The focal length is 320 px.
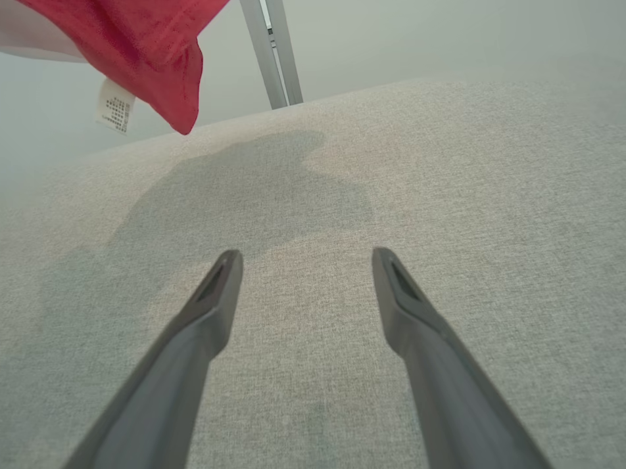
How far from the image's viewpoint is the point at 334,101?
418 mm

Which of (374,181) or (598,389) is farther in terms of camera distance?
(374,181)

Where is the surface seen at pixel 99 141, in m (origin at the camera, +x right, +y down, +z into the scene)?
(-0.522, -0.228, 0.761)

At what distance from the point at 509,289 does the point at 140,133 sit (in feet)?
2.681

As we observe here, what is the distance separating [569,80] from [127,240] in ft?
1.525

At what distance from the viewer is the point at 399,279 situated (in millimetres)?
96

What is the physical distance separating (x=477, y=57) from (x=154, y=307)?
30.28 inches

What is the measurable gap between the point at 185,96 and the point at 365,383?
0.234 metres

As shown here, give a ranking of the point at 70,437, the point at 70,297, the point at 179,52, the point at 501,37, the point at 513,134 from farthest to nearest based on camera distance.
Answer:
the point at 501,37
the point at 513,134
the point at 70,297
the point at 179,52
the point at 70,437

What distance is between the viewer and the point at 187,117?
0.252m

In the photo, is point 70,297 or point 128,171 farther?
point 128,171

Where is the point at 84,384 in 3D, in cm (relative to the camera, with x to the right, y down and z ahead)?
(-14.1, 9.3, 19.1)

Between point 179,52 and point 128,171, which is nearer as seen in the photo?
point 179,52

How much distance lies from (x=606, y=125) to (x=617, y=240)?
0.140 m

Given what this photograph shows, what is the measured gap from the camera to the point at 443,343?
7.5 centimetres

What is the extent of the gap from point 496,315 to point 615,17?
81.3 centimetres

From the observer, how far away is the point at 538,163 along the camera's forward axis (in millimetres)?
251

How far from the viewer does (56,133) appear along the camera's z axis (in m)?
0.736

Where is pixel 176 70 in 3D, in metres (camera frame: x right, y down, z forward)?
(-0.098, -0.119, 0.227)

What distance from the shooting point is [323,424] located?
0.522 ft

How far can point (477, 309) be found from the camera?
18.3cm

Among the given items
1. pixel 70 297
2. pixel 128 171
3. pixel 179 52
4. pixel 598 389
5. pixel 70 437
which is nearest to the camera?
pixel 598 389

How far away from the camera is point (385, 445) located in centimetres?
15.0
